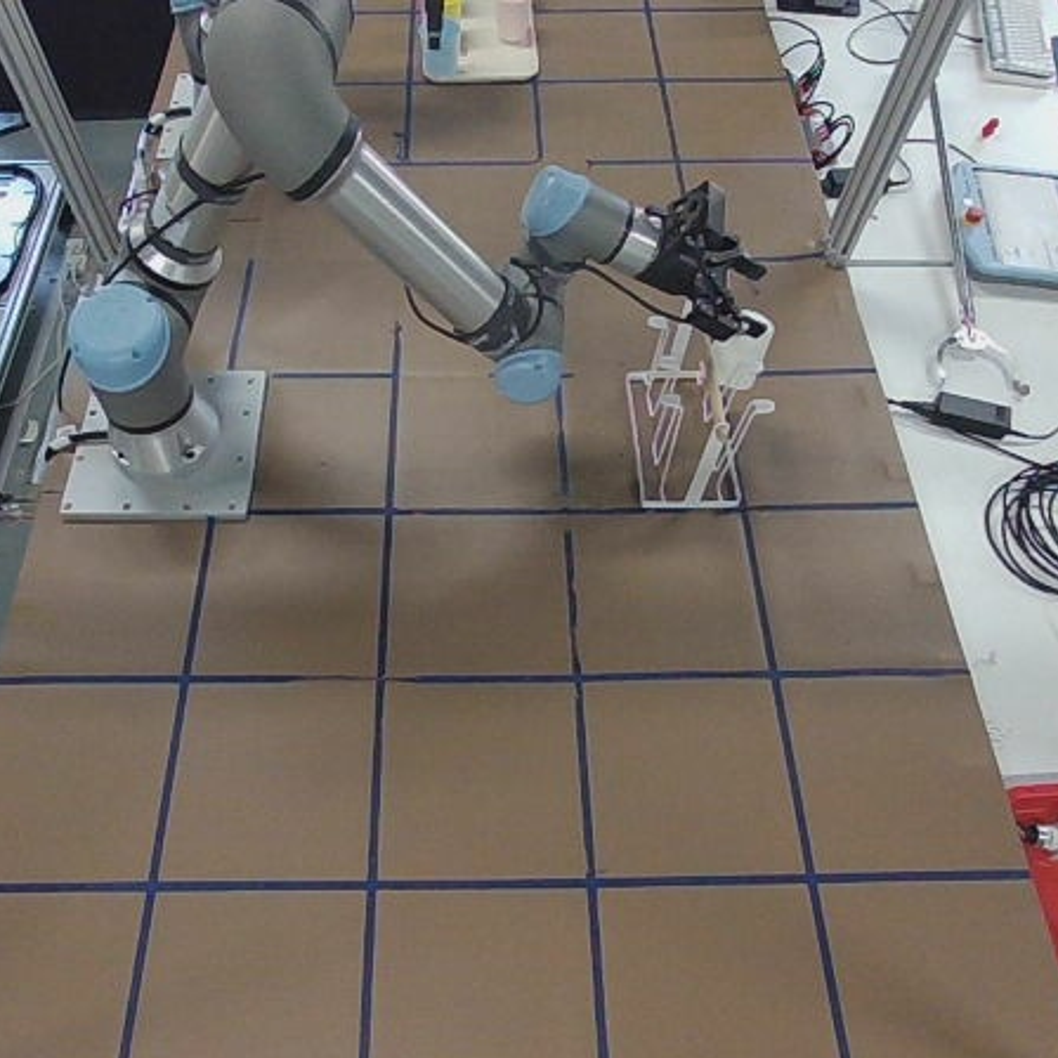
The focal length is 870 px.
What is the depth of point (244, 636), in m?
1.092
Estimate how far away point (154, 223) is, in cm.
103.7
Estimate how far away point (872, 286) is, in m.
1.488
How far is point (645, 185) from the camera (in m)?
1.504
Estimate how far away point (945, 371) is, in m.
1.388
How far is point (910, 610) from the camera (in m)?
1.098
